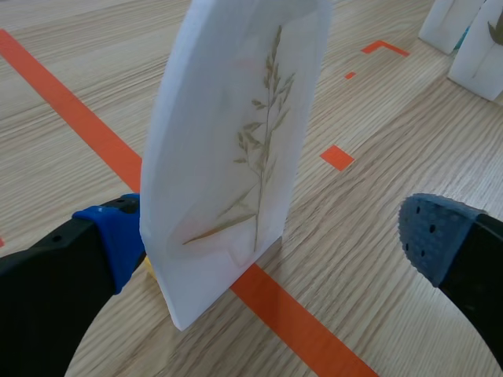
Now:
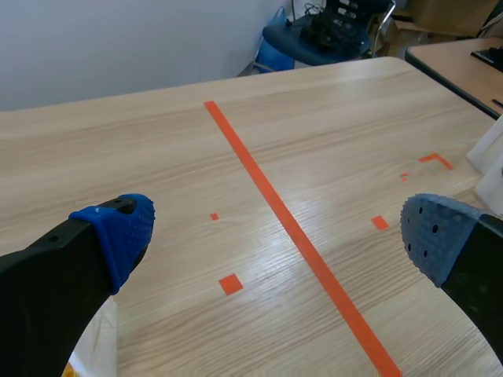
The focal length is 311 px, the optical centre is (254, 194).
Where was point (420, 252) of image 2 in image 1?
on the gripper
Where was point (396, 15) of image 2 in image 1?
out of view
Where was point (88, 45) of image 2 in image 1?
out of view
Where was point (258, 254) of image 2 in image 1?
hidden
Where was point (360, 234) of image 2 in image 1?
[311, 186]
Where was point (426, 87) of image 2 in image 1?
out of view
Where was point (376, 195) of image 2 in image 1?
[318, 115]
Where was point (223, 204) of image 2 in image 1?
[17, 209]
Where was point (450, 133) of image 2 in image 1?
[387, 13]
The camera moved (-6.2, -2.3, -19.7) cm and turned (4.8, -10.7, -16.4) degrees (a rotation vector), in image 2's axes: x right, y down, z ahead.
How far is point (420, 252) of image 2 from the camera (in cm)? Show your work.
Same point in image 1: it moves with the camera, so can't triangulate
Estimated depth: about 10.0 cm
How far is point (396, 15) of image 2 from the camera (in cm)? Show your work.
Same point in image 1: out of view, so can't triangulate
Estimated depth: about 220.6 cm
